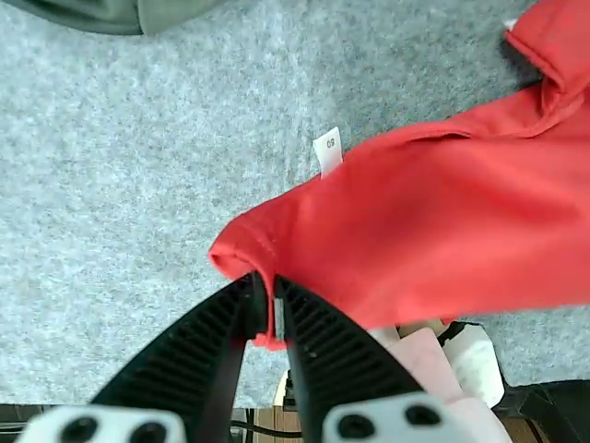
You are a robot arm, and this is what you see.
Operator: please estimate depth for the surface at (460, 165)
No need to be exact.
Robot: 17 cm
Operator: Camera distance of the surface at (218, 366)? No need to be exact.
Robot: 9 cm
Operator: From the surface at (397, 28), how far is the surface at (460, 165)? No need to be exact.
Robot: 6 cm
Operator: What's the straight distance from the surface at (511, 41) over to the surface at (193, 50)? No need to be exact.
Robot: 13 cm
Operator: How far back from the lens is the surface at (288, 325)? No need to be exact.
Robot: 11 cm
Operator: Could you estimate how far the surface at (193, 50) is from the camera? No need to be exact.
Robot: 17 cm
